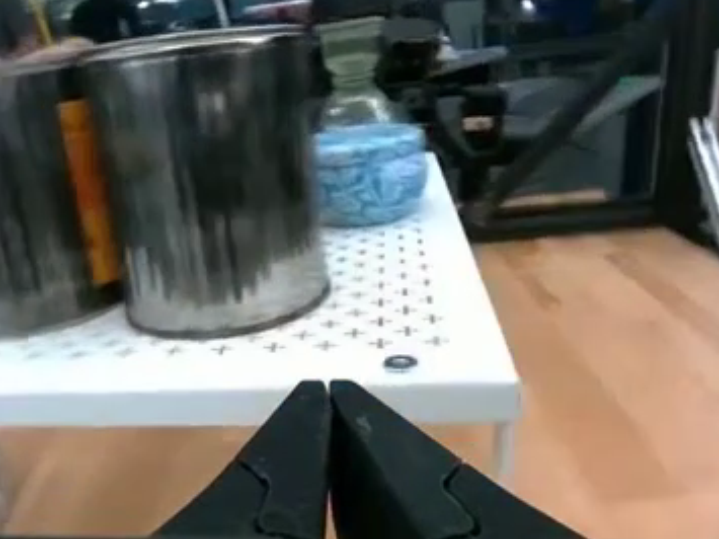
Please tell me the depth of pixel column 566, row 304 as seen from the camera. Its depth is about 59.4 centimeters.
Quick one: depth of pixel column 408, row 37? About 57.3 centimeters from the camera.
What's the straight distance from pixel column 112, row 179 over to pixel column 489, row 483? It's about 16.6 centimeters.
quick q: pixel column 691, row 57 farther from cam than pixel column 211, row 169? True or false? True.
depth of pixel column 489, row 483 It's 7.2 centimeters away.
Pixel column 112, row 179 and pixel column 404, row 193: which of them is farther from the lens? That's pixel column 404, row 193.
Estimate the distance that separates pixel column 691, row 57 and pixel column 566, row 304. Approximately 31.2 centimeters.
